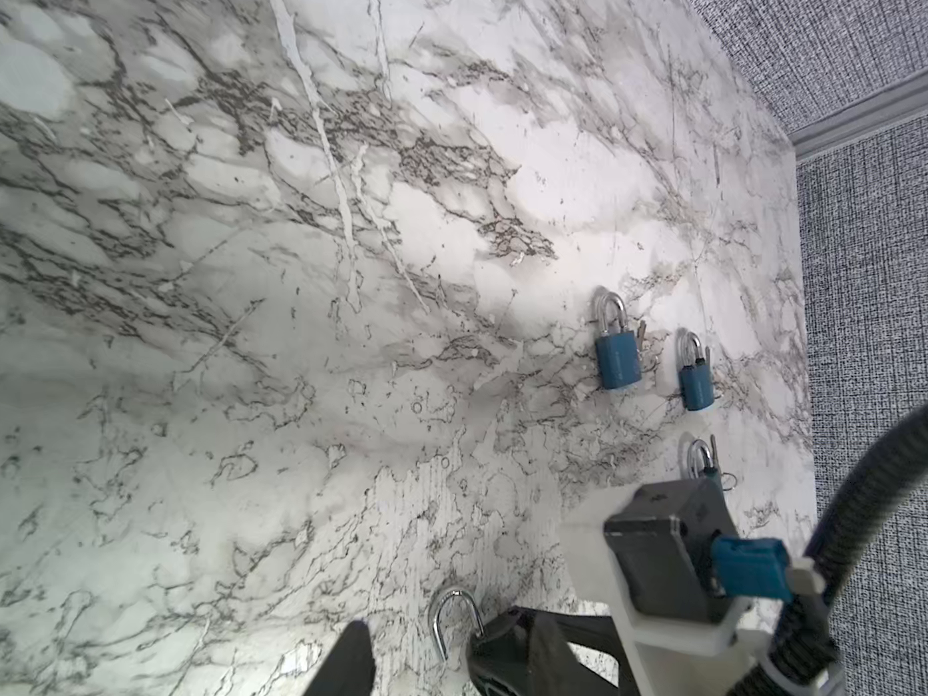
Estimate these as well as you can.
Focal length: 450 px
What forward advance puts the fingertips level with the padlock seen at x=693, y=373? Report lengths in millimeters.

approximately 281 mm

My fingers vs the padlock seen at x=693, y=373: how far apart, left to right? Report lengths in millimeters.

right by 212 mm

